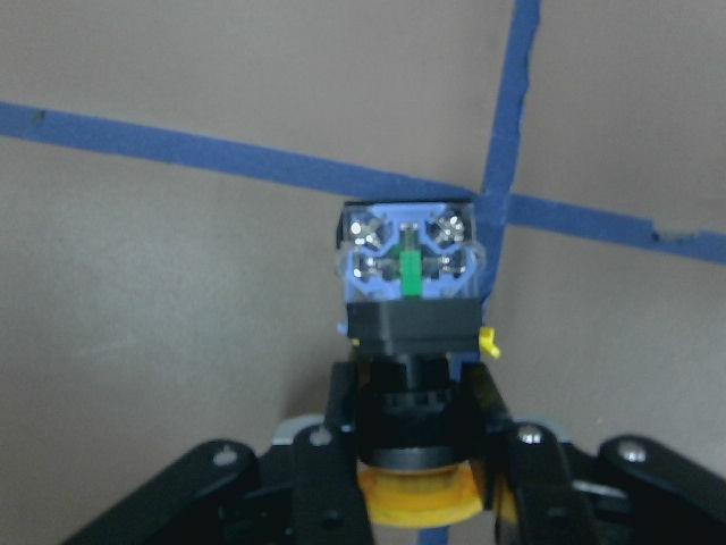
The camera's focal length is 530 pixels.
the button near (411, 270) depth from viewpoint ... 13.5 centimeters
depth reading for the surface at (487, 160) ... 17.1 centimeters
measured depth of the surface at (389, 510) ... 13.0 centimeters
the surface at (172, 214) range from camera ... 16.2 centimeters
